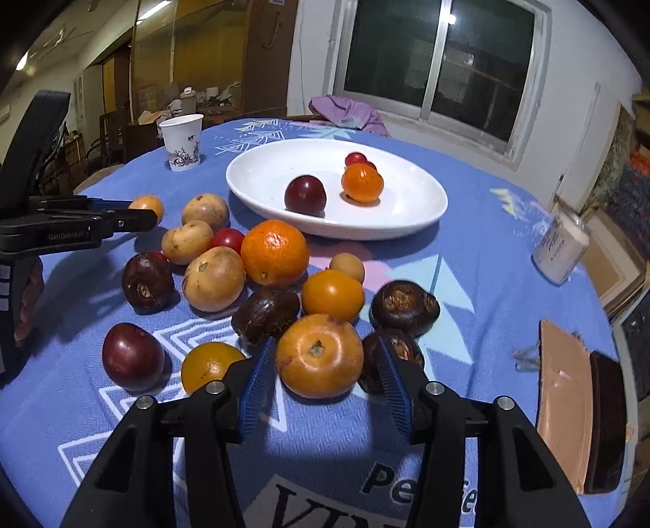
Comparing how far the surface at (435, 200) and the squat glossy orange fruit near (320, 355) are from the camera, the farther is the surface at (435, 200).
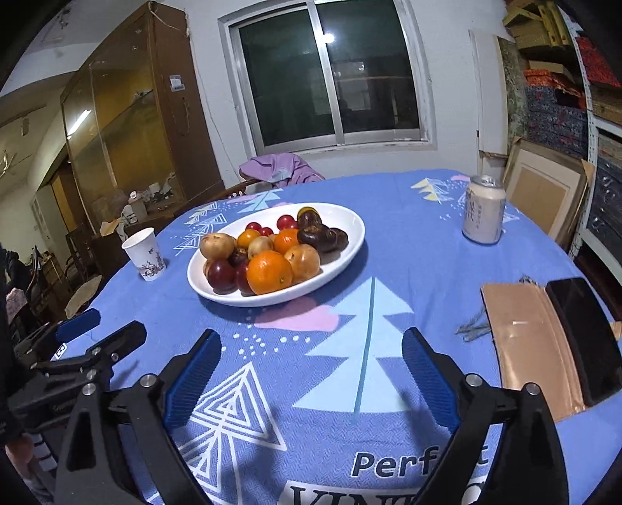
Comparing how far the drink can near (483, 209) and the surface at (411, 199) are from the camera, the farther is the surface at (411, 199).
